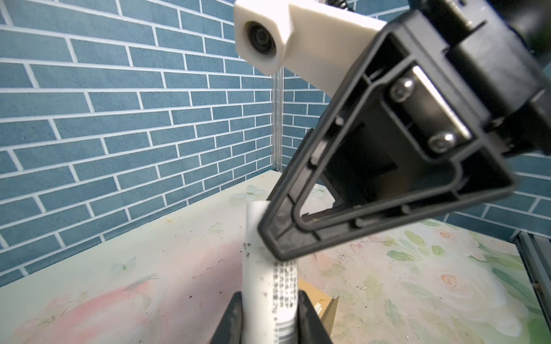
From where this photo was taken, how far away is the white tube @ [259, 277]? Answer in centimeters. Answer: Roughly 7.5 centimeters.
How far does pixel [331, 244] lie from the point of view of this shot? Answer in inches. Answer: I'd estimate 2.7 inches.
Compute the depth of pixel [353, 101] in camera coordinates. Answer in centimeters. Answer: I'd say 7.0 centimeters.
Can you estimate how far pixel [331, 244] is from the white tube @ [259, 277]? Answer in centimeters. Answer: The distance is about 3.0 centimeters.
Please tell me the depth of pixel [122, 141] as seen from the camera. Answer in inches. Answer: Roughly 17.5 inches.
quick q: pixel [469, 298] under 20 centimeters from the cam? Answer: no
